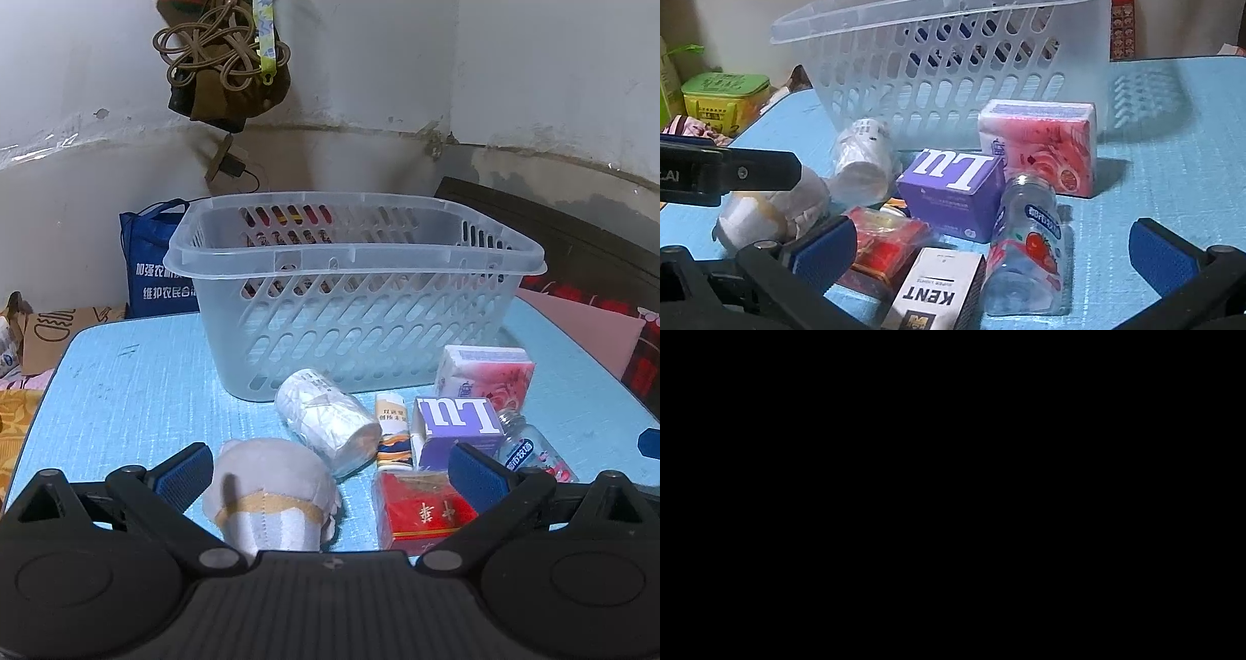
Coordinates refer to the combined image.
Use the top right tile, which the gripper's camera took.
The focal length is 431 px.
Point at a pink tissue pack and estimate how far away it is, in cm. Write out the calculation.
Position in the image: (1039, 146)
Endpoints: (981, 146), (1096, 150)
Span in pixels = sqrt((1096 - 981)^2 + (150 - 146)^2) = 115 px
Physical span: about 7.1 cm
Depth = focal length * physical span / span in pixels = 431 * 7.1 / 115 = 26.6 cm
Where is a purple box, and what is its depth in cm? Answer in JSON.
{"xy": [953, 193], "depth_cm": 22.1}
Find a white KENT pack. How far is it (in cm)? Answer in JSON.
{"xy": [936, 293], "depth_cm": 18.6}
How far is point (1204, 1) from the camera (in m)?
1.130
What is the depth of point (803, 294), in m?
0.070
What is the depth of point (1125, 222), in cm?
22.8
